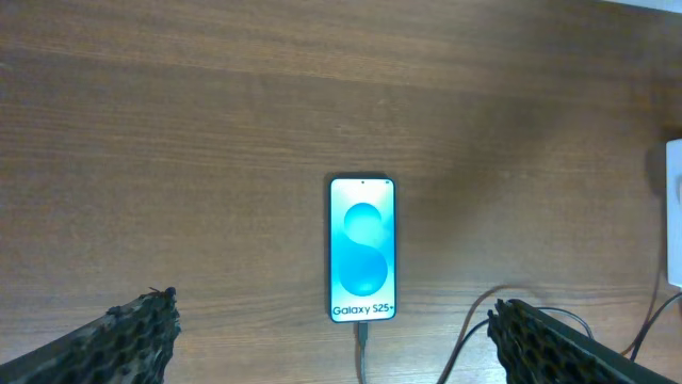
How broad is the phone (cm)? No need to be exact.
around 8 cm
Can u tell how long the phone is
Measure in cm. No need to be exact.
around 16 cm
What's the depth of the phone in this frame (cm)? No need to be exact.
around 39 cm
